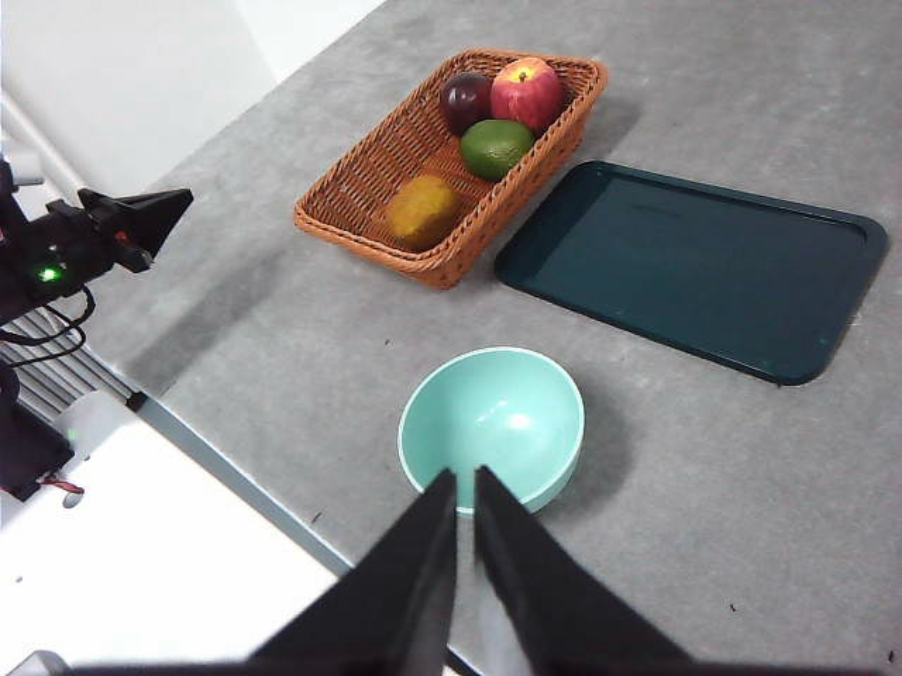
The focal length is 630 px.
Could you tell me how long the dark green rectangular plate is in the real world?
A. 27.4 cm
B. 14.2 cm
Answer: A. 27.4 cm
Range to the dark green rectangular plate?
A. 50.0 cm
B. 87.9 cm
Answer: A. 50.0 cm
